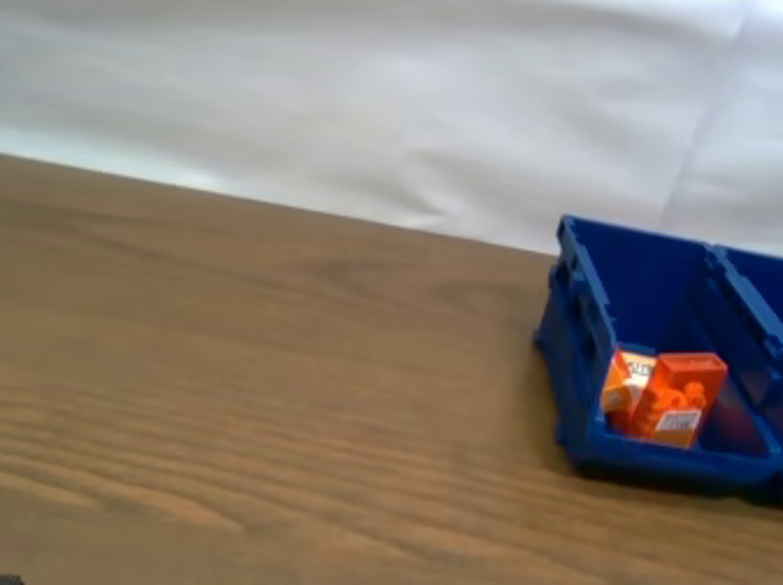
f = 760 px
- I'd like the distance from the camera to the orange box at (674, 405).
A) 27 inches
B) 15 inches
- B
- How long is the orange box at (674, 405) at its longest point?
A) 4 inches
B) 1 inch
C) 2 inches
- C
